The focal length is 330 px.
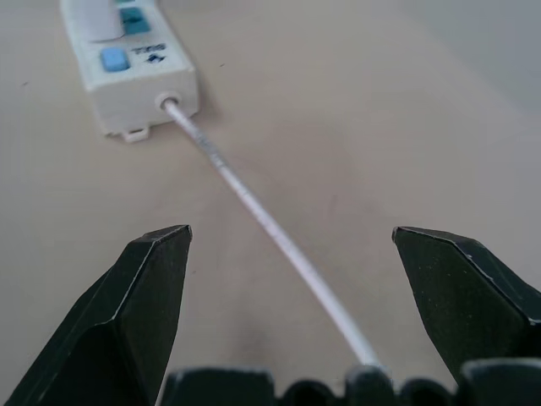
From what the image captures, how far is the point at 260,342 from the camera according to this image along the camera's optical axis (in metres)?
0.13

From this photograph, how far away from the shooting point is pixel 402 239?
10.0 centimetres

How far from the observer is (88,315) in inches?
2.31

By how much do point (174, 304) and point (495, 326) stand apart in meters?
0.07

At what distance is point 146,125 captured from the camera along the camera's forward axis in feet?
0.66

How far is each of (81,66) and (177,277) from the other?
0.15 metres

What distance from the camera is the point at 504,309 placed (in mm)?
60

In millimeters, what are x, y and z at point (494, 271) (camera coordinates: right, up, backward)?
(46, -14, -66)

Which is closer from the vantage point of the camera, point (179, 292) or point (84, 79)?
point (179, 292)

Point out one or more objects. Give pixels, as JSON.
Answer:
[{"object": "cord", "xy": [270, 229]}]

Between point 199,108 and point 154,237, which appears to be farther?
point 199,108

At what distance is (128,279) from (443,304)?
0.231 feet

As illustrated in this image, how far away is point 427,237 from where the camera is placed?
8.4 cm

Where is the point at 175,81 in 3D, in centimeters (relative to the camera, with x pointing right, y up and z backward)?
(-5.2, 7.0, -19.2)

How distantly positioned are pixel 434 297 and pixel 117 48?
19.8 cm

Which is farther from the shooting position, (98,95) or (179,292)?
(98,95)

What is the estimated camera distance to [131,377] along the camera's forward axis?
0.06m

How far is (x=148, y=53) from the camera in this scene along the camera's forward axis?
0.634 ft
